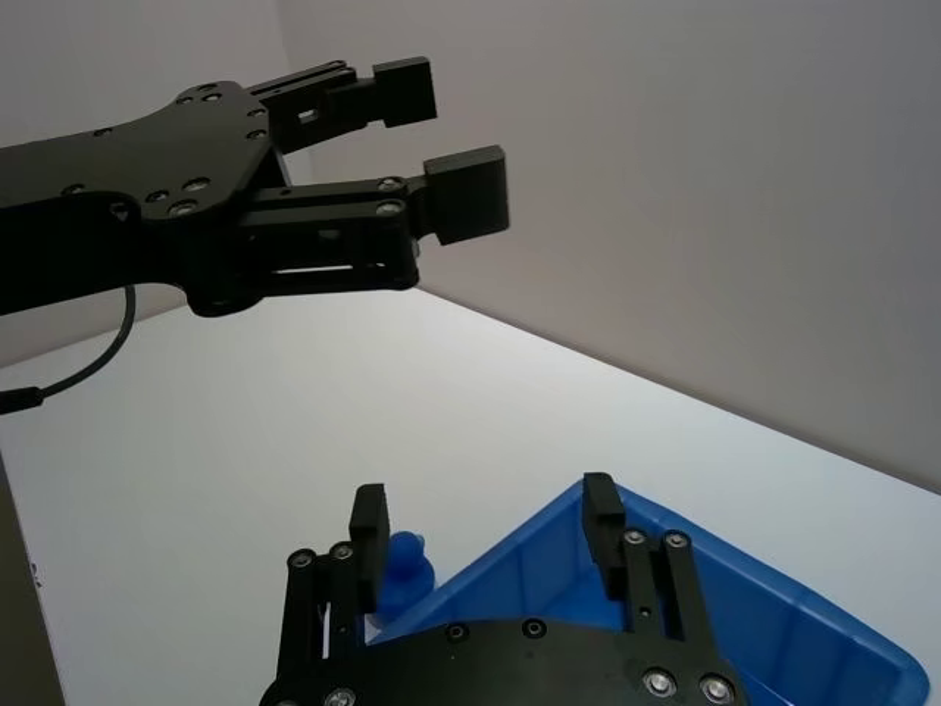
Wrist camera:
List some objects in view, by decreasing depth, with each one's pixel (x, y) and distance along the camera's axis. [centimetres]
1. blue rubber duck: [409, 577]; 35.7 cm
2. blue plastic bin: [788, 644]; 27.6 cm

